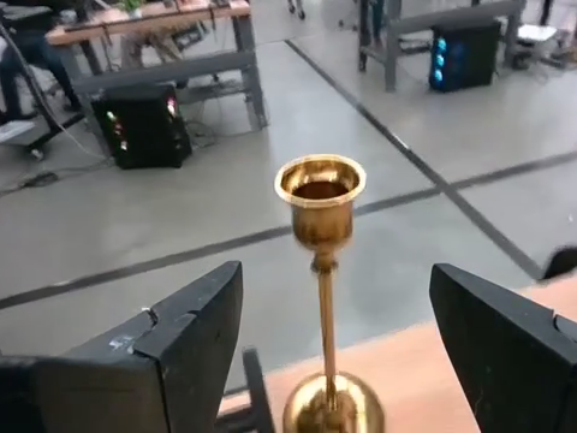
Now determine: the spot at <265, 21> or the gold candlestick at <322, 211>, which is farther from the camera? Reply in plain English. Of the spot at <265, 21> and the gold candlestick at <322, 211>, the one farther from the camera is the spot at <265, 21>.
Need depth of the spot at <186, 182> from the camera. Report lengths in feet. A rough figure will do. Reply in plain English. The distance between the camera and the spot at <186, 182> comes out to 9 feet.
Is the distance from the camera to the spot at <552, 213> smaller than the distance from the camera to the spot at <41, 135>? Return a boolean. true
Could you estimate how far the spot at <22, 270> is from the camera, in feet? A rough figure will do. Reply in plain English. The distance from the camera to the spot at <22, 270> is 7 feet.
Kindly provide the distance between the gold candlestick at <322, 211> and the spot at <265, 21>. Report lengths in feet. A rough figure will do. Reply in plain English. Measured point to point, the gold candlestick at <322, 211> and the spot at <265, 21> are 21 feet apart.
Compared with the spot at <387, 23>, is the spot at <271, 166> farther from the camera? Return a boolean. false
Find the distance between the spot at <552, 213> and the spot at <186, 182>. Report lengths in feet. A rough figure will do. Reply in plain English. The vector from the spot at <552, 213> to the spot at <186, 182> has a length of 7 feet.
